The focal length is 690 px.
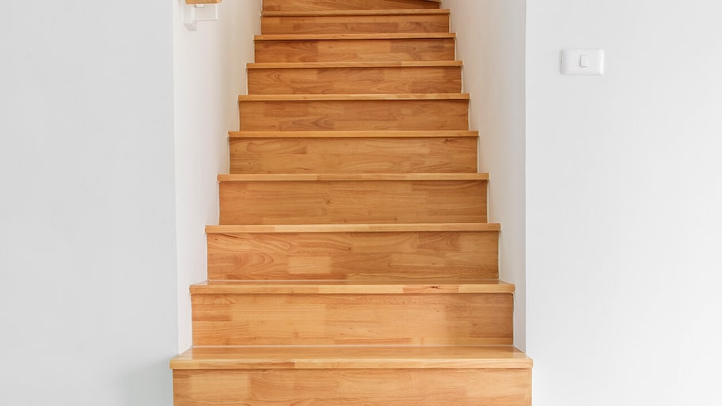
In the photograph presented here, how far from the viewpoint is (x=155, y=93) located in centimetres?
174

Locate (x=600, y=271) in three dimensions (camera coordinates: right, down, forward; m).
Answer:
(0.62, 0.18, 1.78)

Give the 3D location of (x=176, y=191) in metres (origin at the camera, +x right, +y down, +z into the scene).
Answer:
(-0.47, -0.03, 1.75)

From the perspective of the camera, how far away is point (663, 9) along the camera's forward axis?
1.79 meters

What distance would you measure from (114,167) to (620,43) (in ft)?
4.40

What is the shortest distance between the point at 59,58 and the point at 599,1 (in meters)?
1.39

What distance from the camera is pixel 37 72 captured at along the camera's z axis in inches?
68.6

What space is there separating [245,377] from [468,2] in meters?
1.78

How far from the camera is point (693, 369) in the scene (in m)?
1.78

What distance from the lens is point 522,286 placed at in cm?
179

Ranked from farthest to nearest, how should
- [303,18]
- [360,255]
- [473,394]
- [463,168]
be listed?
[303,18], [463,168], [360,255], [473,394]

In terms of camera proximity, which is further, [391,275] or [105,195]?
[391,275]

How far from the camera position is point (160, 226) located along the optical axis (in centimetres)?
174

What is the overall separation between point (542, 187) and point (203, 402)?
1013 millimetres

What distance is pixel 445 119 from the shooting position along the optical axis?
2668 millimetres

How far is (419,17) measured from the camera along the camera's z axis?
11.0 feet

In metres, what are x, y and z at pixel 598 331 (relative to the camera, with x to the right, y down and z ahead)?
(0.61, 0.33, 1.77)

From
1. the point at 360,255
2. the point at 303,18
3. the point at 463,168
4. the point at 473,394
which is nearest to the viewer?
the point at 473,394

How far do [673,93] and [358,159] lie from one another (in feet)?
3.50

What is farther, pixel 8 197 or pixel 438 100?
pixel 438 100

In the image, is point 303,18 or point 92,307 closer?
point 92,307

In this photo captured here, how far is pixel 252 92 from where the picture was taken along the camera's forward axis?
291 centimetres

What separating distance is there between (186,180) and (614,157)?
113cm
